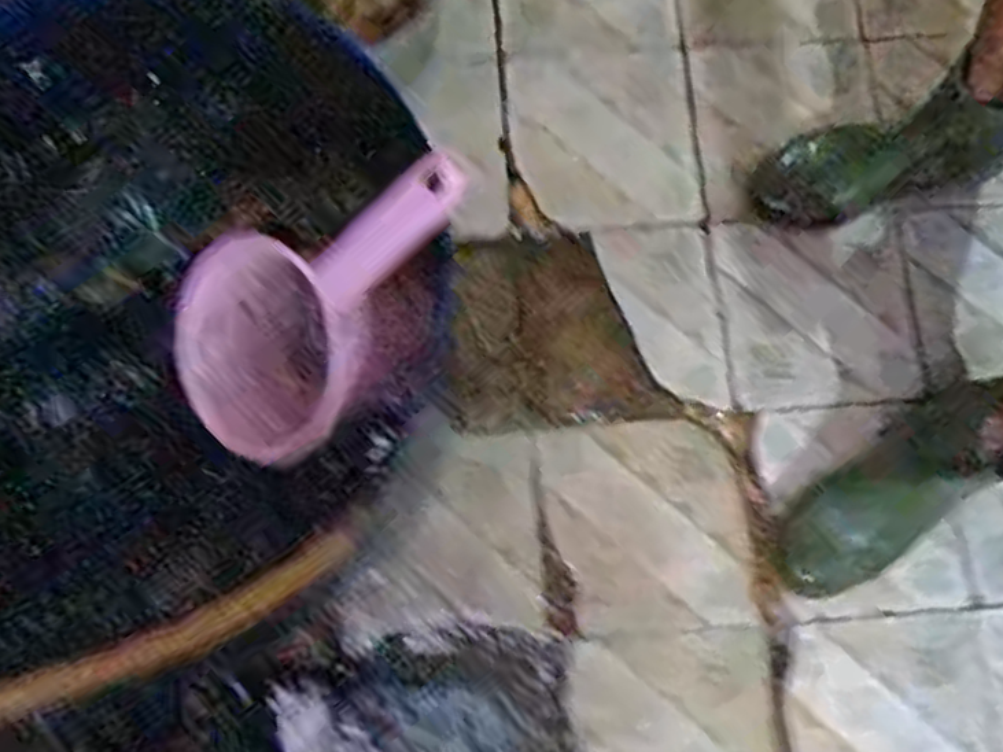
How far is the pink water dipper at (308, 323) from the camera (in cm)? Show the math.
Endpoints: (436, 150), (260, 465)
True size ~ 22.9 cm
Size in pixels = sqrt((436 - 260)**2 + (465 - 150)**2) = 361 px
Focal length ~ 930 px
Distance = focal length * true size / size in pixels = 930 * 22.9 / 361 = 59.0 cm
